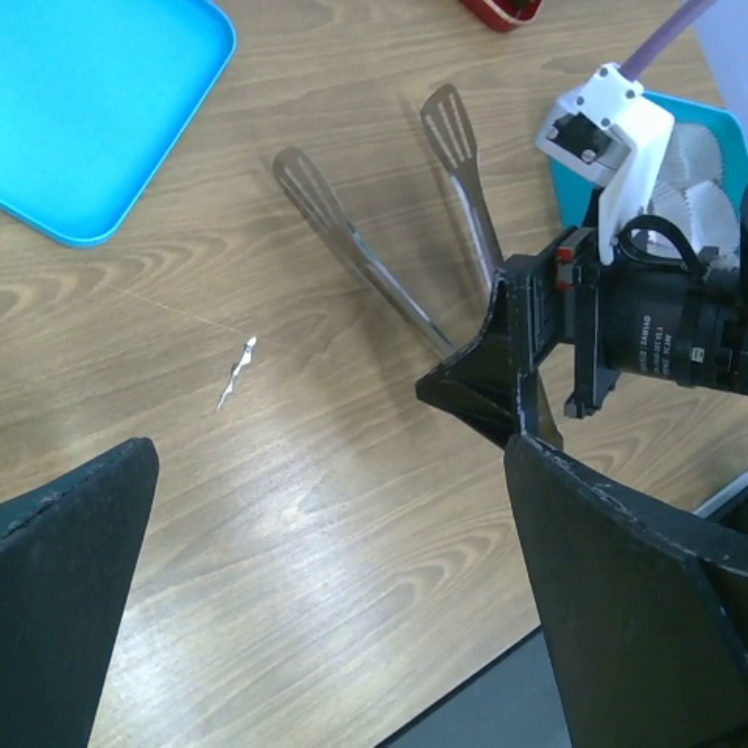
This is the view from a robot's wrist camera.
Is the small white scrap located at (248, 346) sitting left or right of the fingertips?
Left

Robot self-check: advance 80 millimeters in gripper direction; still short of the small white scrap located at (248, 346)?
Yes

